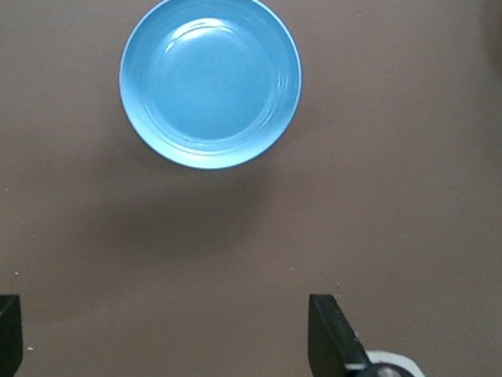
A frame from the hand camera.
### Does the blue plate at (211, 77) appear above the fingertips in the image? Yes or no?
Yes.

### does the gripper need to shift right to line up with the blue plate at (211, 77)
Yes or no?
Yes.

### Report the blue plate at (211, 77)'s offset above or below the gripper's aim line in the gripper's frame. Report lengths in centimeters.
Up 7.4 centimeters.

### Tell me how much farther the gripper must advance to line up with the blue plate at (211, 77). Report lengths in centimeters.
About 39.4 centimeters.

